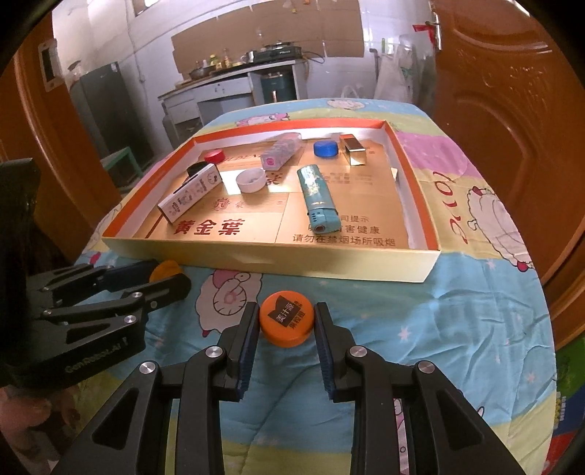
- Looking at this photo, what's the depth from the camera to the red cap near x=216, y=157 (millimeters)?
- 289 mm
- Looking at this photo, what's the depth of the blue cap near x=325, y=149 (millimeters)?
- 243 mm
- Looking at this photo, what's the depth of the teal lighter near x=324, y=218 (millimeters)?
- 165 mm
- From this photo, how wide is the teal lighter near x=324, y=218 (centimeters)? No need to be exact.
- 2 cm
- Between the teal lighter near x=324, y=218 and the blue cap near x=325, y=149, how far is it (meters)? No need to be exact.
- 0.12 m
